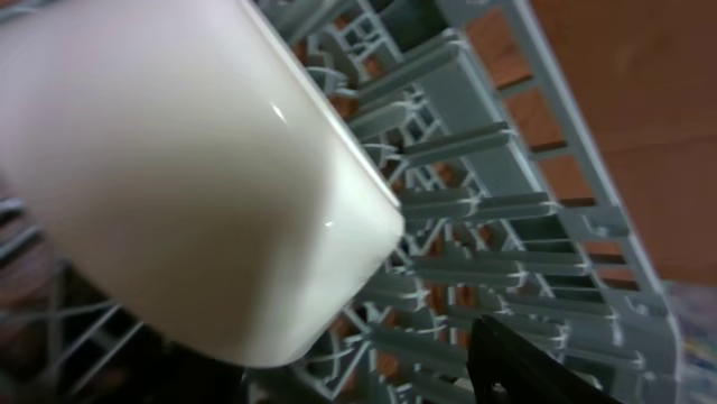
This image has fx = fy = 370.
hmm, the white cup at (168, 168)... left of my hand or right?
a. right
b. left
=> b. left
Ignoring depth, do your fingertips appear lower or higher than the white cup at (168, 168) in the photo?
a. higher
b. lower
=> b. lower
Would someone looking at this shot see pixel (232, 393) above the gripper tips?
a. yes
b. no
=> b. no
